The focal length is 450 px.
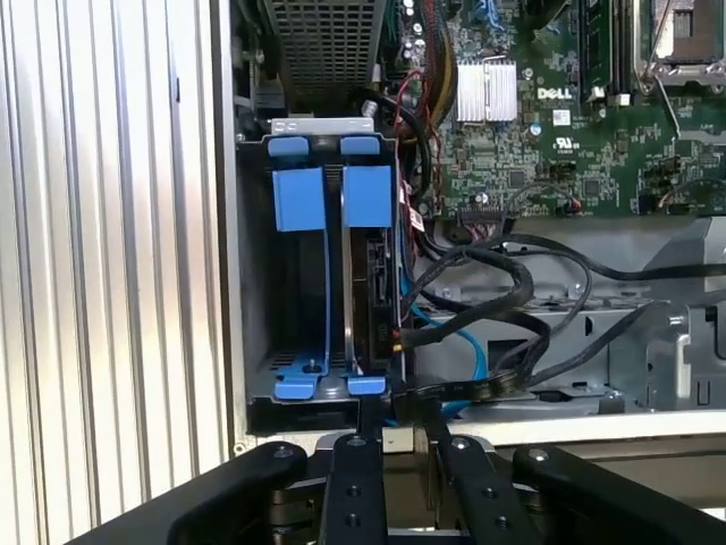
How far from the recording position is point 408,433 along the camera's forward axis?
0.185 metres

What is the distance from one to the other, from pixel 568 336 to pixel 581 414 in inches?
2.90

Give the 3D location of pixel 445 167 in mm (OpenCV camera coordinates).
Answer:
(61, -82, 332)

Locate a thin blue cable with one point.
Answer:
[467, 342]

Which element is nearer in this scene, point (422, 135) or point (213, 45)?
point (213, 45)

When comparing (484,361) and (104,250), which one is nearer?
(484,361)

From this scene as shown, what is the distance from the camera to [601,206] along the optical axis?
343 mm

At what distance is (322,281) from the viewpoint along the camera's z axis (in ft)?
1.122

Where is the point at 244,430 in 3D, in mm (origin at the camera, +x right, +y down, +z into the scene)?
(-48, 62, 182)

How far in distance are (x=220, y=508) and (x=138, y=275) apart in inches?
11.70

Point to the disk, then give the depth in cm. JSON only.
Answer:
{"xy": [371, 278], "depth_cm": 20.1}

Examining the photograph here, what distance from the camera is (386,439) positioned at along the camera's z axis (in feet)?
0.606

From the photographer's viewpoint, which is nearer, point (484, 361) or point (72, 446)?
point (484, 361)

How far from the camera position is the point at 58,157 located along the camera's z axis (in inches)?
13.14

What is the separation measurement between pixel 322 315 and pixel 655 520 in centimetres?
27.6

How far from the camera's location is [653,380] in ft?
0.727

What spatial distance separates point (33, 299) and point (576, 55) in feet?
1.473

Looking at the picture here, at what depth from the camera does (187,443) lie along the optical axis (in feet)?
1.132

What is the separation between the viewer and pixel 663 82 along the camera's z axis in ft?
1.091
